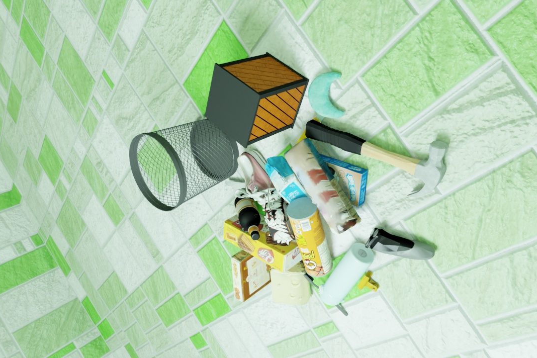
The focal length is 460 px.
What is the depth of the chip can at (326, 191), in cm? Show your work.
Edge pixels: (295, 145), (349, 228)
True size across the line of sight ≈ 23.0 cm
Size in pixels = √((349 − 295)² + (228 − 145)²) = 99 px
Depth = focal length × true size ÷ size in pixels = 460 × 23.0 ÷ 99 = 106.9 cm
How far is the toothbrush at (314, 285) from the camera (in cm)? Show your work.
Edge pixels: (304, 274), (348, 314)
True size across the line of sight ≈ 16.2 cm
Size in pixels = √((348 − 304)² + (314 − 274)²) = 59 px
Depth = focal length × true size ÷ size in pixels = 460 × 16.2 ÷ 59 = 126.3 cm
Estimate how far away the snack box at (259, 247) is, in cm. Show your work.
Edge pixels: (223, 226), (301, 259)
True size across the line of sight ≈ 23.9 cm
Size in pixels = √((301 − 223)² + (259 − 226)²) = 85 px
Depth = focal length × true size ÷ size in pixels = 460 × 23.9 ÷ 85 = 129.3 cm
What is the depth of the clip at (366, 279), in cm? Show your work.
Edge pixels: (357, 286), (379, 286)
True size across the line of sight ≈ 5.5 cm
Size in pixels = 379 − 357 = 22 px
Depth = focal length × true size ÷ size in pixels = 460 × 5.5 ÷ 22 = 115.0 cm
